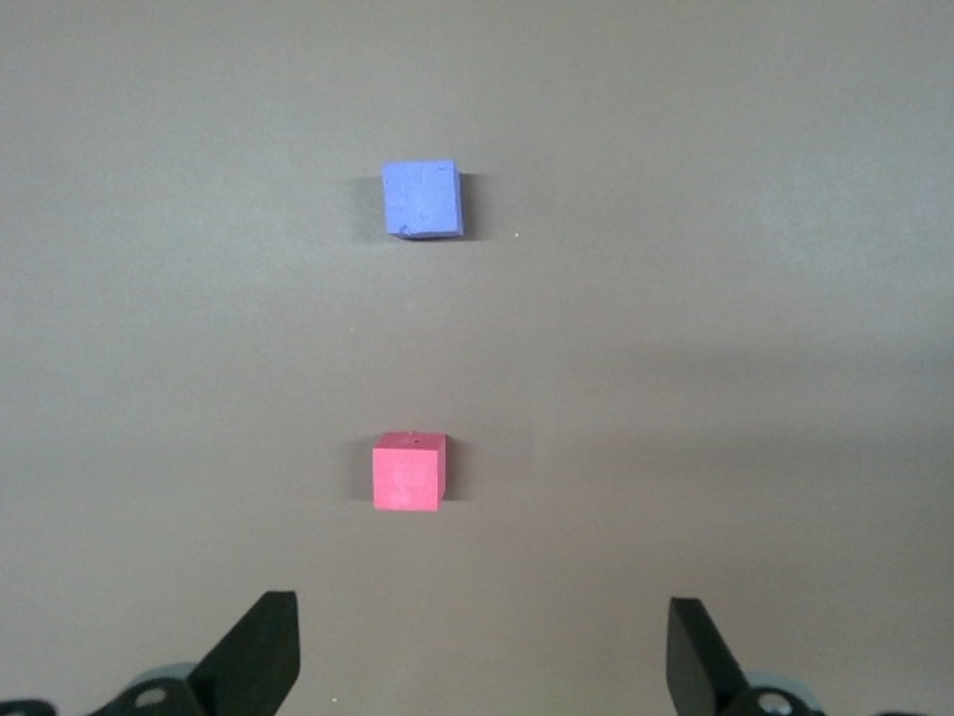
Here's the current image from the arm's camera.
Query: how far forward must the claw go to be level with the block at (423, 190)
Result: 38.5 cm
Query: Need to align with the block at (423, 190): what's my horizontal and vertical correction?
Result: 7.5 cm left and 20.3 cm up
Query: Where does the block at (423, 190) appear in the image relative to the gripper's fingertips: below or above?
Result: above
